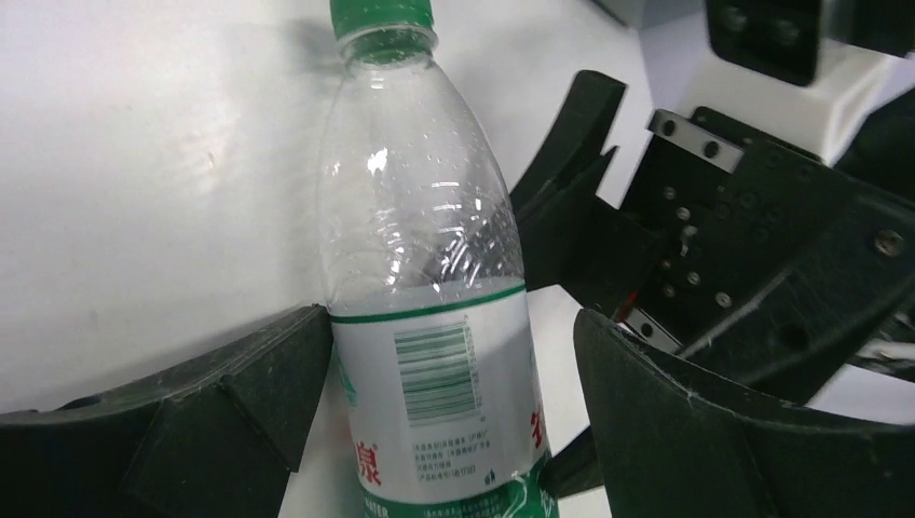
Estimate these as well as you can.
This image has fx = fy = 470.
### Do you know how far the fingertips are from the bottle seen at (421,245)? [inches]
1.2 inches

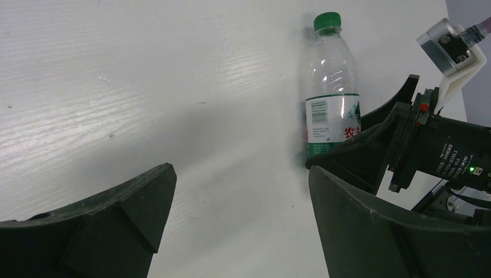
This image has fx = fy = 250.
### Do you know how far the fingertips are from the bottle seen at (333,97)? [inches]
7.3 inches

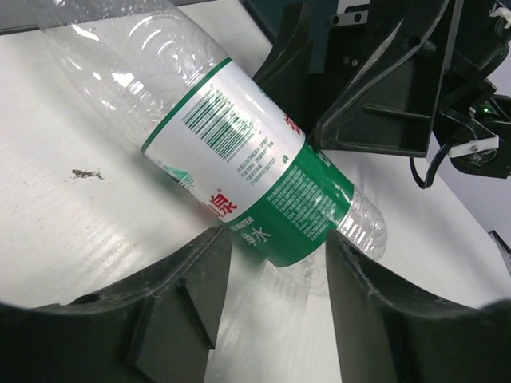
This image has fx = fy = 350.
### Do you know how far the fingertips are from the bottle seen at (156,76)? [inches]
3.3 inches

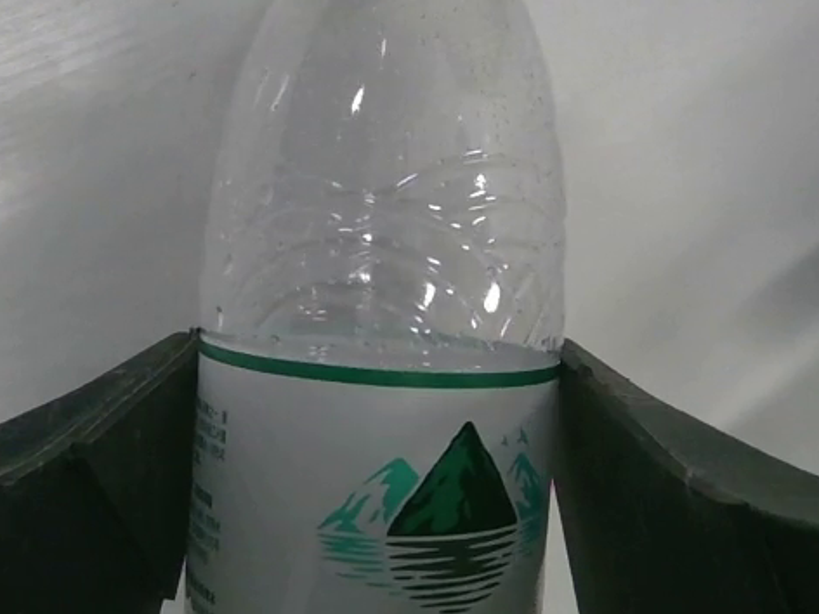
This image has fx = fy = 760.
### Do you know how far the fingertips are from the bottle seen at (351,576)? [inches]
2.0 inches

